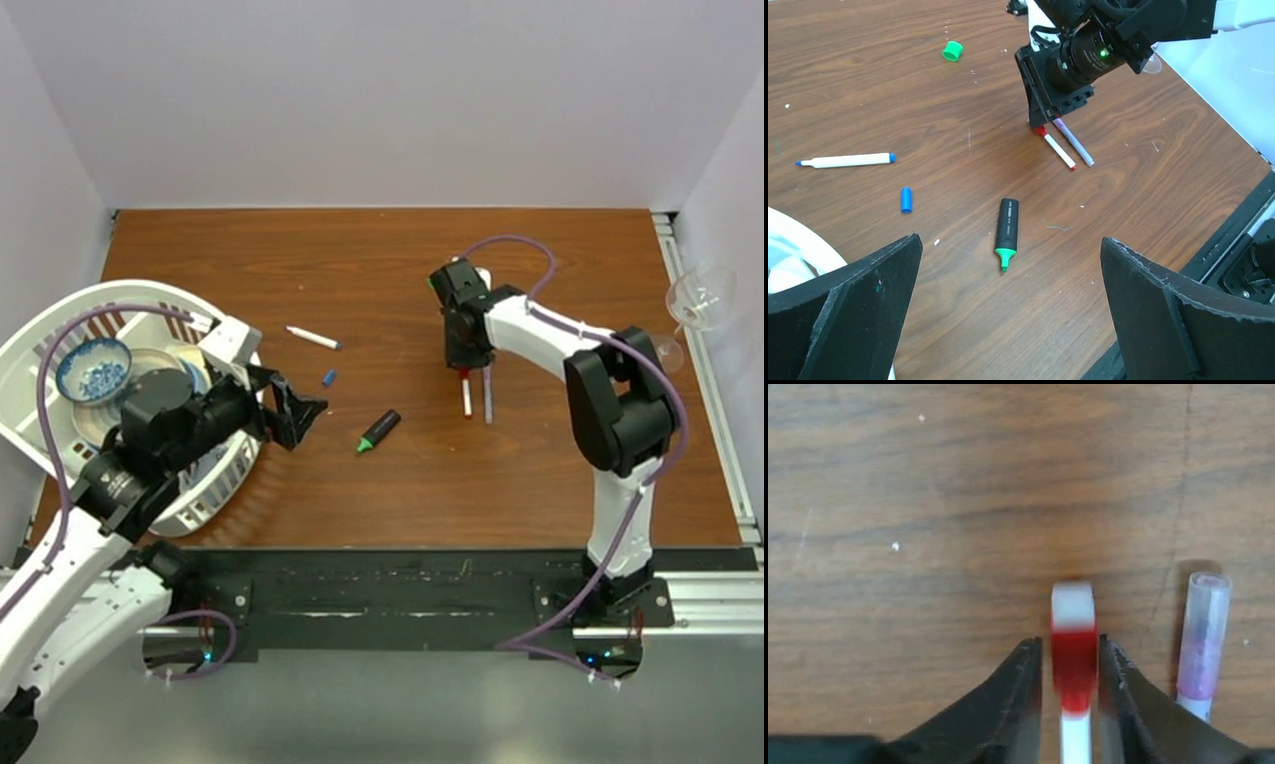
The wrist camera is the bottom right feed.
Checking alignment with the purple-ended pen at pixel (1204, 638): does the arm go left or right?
right
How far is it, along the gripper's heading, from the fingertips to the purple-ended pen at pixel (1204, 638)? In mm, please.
7
